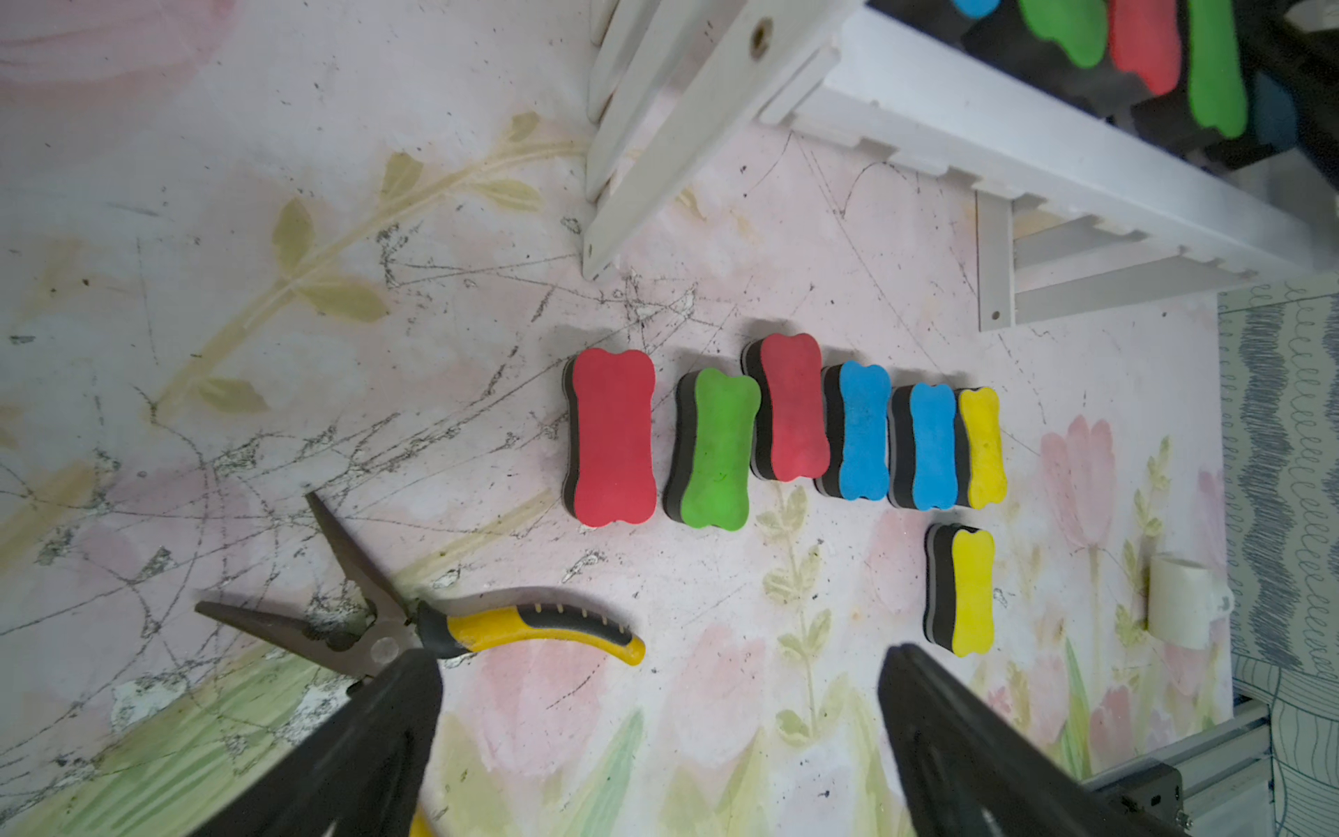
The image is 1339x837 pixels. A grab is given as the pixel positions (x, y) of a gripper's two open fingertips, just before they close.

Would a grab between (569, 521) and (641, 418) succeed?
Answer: No

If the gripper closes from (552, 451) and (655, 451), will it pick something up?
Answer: Yes

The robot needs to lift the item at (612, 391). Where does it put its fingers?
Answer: [[541, 437], [661, 435]]

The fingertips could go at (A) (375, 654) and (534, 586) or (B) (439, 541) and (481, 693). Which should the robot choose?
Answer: B

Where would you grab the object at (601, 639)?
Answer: [[432, 673], [483, 569]]

